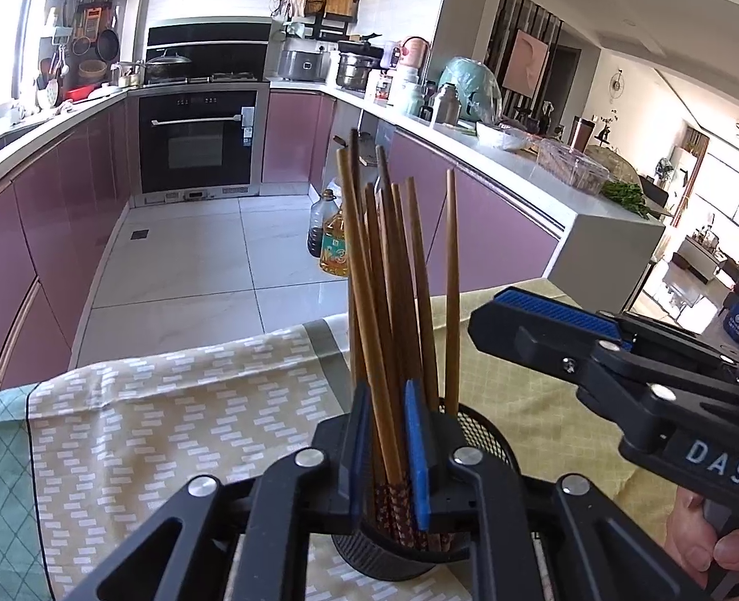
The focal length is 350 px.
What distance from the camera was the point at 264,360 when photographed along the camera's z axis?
0.282 m

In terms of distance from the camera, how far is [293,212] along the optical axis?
2.156 meters

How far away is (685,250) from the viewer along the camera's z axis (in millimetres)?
3013

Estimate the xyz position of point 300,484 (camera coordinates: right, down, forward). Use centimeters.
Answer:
(-1.5, 3.8, 6.6)

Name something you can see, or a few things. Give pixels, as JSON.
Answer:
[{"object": "round black wire-mesh holder", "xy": [485, 433]}]

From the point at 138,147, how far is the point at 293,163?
1.062 meters

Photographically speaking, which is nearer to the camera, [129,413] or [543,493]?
[543,493]

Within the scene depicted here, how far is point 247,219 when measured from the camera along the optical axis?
200.0cm

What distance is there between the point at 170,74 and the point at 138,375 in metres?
2.273

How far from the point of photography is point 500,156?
2.776ft

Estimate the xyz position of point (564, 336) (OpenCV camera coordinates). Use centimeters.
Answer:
(6.3, 1.2, 10.1)

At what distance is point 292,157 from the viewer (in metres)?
2.196

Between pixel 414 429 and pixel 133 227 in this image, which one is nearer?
pixel 414 429

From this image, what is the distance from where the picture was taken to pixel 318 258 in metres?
1.801

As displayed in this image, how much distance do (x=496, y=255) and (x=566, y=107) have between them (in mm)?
3979

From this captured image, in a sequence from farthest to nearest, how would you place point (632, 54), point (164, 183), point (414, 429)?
1. point (632, 54)
2. point (164, 183)
3. point (414, 429)

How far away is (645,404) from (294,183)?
8.158 feet

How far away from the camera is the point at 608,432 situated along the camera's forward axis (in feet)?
0.925
